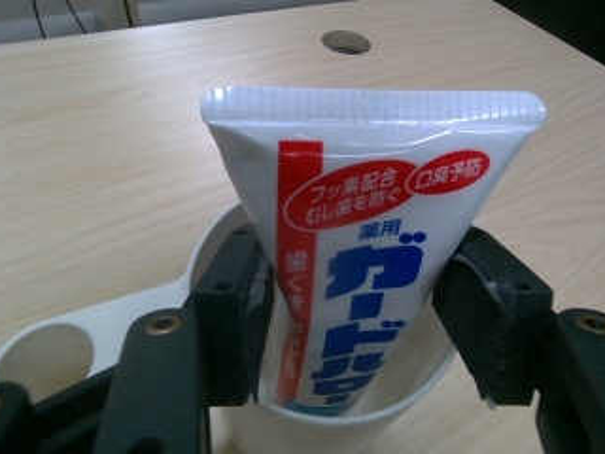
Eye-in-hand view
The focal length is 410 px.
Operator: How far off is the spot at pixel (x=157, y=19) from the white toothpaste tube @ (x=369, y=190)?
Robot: 156.1 cm
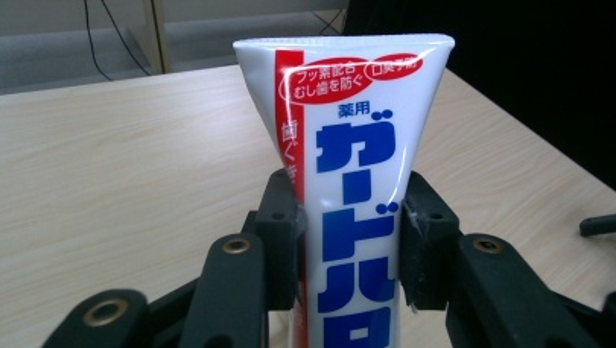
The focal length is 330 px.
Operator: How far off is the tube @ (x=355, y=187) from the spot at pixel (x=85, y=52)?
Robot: 154.4 cm
